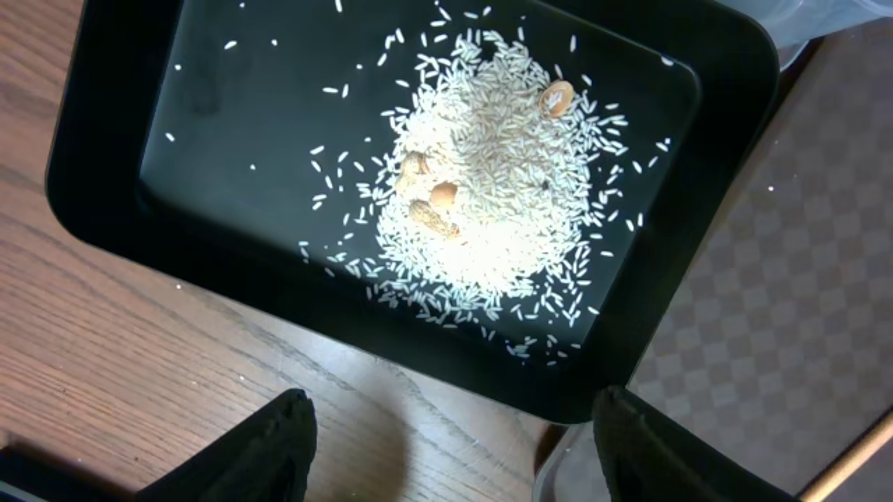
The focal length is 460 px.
**Question:** Along the approach axis only, how far from the fingertips to the black tray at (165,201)? Say it as you would aloud.
**Answer:** Fifteen centimetres

**Question:** Sideways move to line up with the black tray, please. Say it as you would aloud.
**Answer:** Left by fifteen centimetres

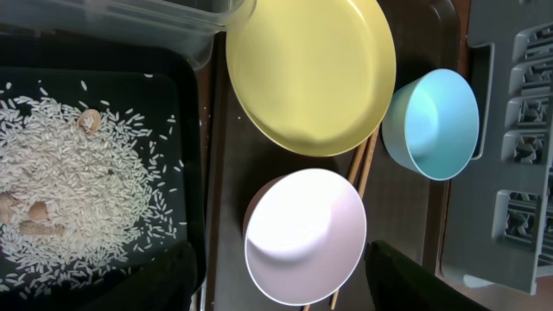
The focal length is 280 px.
**Question:** Along the approach axis only, how far from the fingertips to the white bowl at (306,224)? Say it as you would aloud.
**Answer:** Sixteen centimetres

**Question:** Sideways move to line up with the black tray at (56,61), please. Say it as you would aloud.
**Answer:** Left by fifteen centimetres

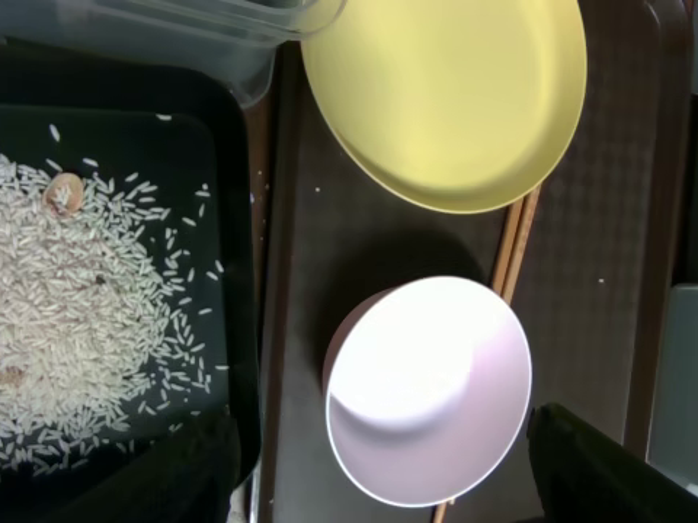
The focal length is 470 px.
**Question:** Along the approach axis only, how far from the fingertips to the black tray at (3,89)? Say it as you would aloud.
**Answer:** Thirteen centimetres

**Question:** Sideways move to line up with the black tray at (3,89), please. Say it as you would aloud.
**Answer:** Left by fifteen centimetres

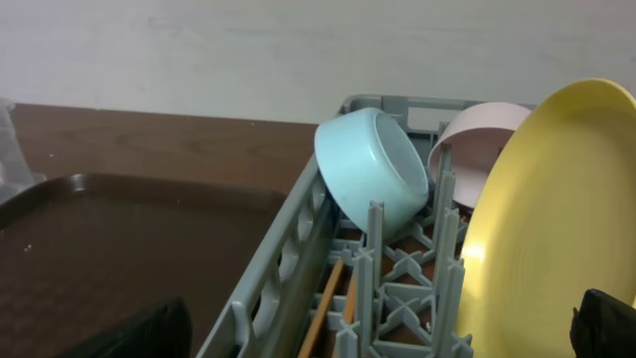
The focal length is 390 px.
**Question:** Along the approach axis only, how far from the fingertips to the light blue bowl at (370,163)? Say it as you would aloud.
**Answer:** Twenty-one centimetres

**Question:** Sideways move to line up with the yellow plate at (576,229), please. Say it as you would aloud.
**Answer:** Right by ten centimetres

